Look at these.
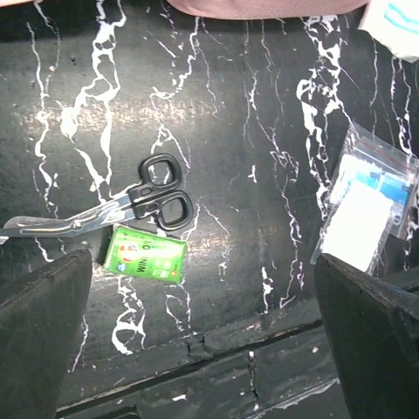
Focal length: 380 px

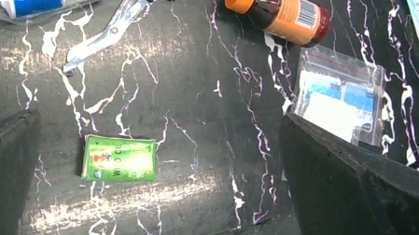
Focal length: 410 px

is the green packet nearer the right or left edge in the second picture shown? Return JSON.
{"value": "left"}

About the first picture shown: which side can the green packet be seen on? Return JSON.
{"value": "left"}

